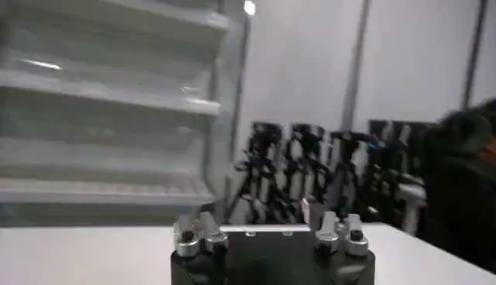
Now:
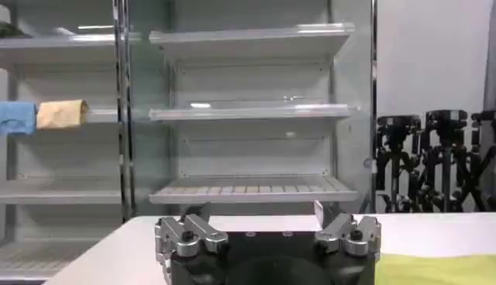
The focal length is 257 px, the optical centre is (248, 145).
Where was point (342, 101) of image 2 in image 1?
[219, 100]
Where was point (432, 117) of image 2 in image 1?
[297, 129]
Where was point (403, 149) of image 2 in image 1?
[267, 156]
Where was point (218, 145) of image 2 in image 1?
[62, 128]
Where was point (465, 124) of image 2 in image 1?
[322, 140]
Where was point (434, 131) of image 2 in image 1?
[297, 142]
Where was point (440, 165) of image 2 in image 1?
[299, 174]
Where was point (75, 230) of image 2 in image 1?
out of view
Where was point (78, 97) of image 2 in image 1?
out of view
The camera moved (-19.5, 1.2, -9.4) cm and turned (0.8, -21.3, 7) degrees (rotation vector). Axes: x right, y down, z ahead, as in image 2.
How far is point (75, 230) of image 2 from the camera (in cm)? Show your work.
Same point in image 1: out of view, so can't triangulate
Depth by eye ~ 145.7 cm
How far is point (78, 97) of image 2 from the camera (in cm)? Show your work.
Same point in image 1: out of view, so can't triangulate
Depth by eye ~ 150.2 cm
